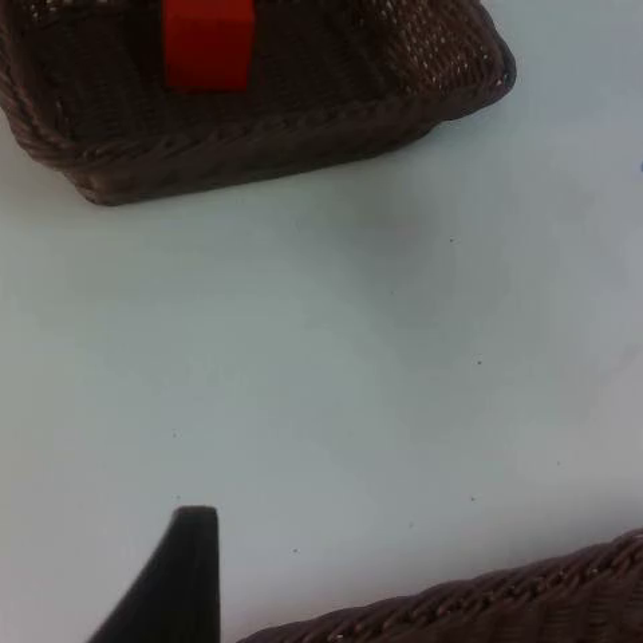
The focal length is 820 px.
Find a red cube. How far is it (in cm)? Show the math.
Pixel: (206, 43)
Edge pixels: (162, 46), (252, 46)
Size in pixels = 252 - 162 = 90 px
Real size ≈ 5.2 cm
Depth = focal length · real size / size in pixels = 820 · 5.2 / 90 = 47.4 cm
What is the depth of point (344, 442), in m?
0.427
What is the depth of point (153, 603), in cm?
8.8
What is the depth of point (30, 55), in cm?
48.4
